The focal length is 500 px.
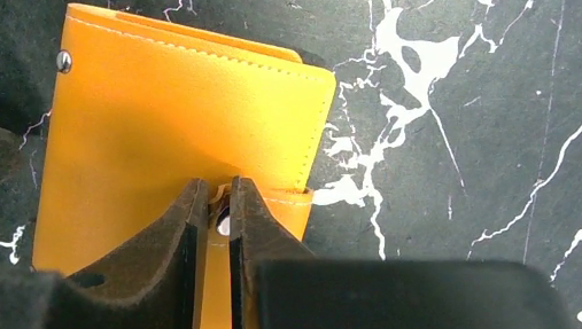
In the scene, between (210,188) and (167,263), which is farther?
(210,188)

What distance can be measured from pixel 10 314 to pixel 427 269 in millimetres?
27

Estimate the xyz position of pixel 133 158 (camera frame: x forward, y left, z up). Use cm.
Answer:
(14.3, 4.6, 0.2)

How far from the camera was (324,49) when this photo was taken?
0.154 meters

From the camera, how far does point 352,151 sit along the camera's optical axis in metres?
0.168

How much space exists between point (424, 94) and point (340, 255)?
0.063m

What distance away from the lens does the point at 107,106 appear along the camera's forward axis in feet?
0.451

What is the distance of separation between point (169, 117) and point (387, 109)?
70 millimetres

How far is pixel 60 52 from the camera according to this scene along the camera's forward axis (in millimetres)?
133

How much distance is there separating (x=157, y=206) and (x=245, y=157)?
31 mm

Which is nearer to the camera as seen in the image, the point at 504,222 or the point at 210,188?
the point at 210,188

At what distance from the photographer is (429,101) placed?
0.538 ft

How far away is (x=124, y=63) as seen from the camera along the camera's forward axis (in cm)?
13.4

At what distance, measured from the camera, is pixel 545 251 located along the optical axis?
0.628 feet

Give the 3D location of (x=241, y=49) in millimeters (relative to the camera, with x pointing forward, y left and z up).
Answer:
(139, 14, 33)

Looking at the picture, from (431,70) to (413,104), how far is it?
0.039ft

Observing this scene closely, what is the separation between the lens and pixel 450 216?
0.594 feet

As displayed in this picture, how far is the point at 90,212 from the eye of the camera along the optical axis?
14.8 cm

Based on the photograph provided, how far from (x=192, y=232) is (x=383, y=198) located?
0.296 ft

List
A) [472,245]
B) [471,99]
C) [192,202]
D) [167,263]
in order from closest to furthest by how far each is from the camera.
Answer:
[167,263] → [192,202] → [471,99] → [472,245]

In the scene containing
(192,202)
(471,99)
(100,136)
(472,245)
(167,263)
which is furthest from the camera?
(472,245)

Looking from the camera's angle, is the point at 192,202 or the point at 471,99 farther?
the point at 471,99

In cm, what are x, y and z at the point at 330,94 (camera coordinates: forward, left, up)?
(15.0, -1.1, 2.1)
